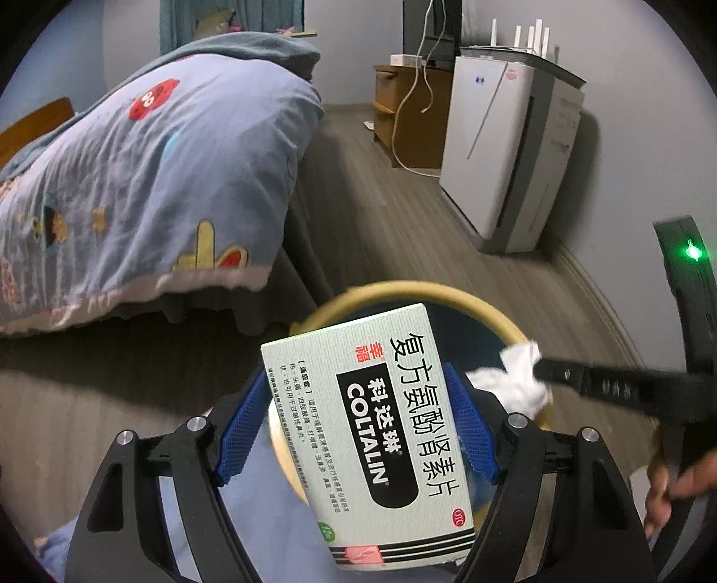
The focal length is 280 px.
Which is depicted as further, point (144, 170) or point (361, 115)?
point (361, 115)

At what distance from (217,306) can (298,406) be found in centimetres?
39.0

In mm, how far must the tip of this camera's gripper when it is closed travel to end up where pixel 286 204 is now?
165

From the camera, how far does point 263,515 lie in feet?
0.534

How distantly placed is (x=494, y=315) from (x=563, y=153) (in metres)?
0.630

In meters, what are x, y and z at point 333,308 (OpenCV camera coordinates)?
(-0.025, 0.013, 0.278)

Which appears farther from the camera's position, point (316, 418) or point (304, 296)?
point (304, 296)

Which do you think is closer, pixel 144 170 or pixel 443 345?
pixel 144 170

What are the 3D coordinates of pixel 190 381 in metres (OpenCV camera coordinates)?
(-0.353, 0.178, 0.483)

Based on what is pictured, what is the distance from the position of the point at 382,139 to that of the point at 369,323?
1.410 meters

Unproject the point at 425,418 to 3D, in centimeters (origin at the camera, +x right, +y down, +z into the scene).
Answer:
(2.3, 4.1, 8.5)

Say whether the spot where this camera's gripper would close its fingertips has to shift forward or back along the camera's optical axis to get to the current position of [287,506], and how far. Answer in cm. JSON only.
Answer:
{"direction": "forward", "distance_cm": 4.0}

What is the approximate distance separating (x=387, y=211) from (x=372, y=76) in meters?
2.157

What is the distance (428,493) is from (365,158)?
1.433 meters

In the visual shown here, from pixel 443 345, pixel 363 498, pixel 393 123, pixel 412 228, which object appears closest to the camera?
pixel 363 498

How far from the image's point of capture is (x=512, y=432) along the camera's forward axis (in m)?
0.064

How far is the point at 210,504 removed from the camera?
4.1 centimetres

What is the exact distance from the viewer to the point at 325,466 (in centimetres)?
8.3

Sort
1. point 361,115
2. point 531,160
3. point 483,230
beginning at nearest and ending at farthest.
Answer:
point 531,160 → point 483,230 → point 361,115

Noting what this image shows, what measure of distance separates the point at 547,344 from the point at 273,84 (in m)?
0.726

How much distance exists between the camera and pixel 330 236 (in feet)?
2.670

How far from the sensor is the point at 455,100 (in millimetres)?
692

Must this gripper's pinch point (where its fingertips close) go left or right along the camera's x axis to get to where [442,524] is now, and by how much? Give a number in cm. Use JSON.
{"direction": "right", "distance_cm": 3.2}

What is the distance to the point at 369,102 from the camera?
2.269 metres

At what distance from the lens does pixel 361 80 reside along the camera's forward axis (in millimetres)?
2090

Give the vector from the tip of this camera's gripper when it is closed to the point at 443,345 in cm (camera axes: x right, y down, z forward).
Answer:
(10.9, 2.9, 20.7)

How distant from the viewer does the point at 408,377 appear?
0.292ft
